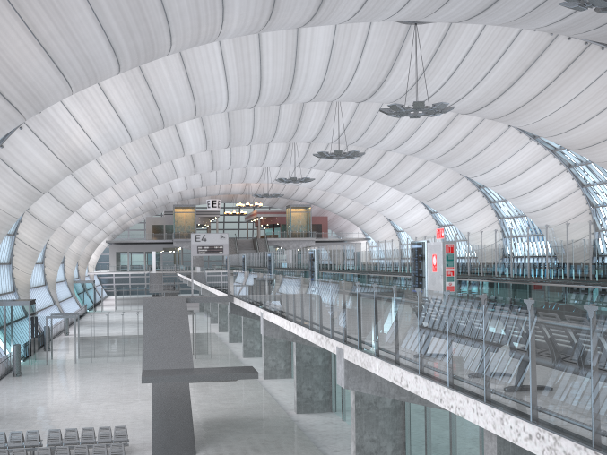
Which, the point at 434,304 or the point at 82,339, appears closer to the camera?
the point at 434,304

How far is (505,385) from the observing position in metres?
7.27

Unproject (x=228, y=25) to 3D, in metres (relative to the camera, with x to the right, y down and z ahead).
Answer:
(-2.93, -7.85, 31.14)

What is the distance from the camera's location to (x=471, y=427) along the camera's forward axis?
1909 centimetres

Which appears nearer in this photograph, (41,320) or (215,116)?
(41,320)

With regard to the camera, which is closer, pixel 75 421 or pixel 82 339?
pixel 75 421

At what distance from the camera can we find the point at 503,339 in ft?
24.0

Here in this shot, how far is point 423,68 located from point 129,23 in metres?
19.7

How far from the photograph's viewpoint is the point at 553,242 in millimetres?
18959

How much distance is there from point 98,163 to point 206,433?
121 ft

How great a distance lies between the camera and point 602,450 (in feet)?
18.7

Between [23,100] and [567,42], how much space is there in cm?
3085

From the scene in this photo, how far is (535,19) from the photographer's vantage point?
116 feet

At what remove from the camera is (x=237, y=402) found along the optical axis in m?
35.7

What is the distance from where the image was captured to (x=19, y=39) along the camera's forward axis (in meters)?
25.9

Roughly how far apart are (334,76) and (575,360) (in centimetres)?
4275

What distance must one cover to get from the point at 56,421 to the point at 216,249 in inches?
374

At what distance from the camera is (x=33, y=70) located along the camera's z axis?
1078 inches

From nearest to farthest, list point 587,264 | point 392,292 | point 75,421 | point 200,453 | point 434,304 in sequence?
point 434,304
point 392,292
point 587,264
point 200,453
point 75,421

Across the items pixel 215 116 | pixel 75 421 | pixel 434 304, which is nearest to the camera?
pixel 434 304

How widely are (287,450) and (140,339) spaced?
26807 millimetres

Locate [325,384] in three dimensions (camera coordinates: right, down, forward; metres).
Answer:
(0.92, 6.70, 33.67)

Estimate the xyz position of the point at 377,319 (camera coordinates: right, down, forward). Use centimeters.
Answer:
(106, 133, 1142)
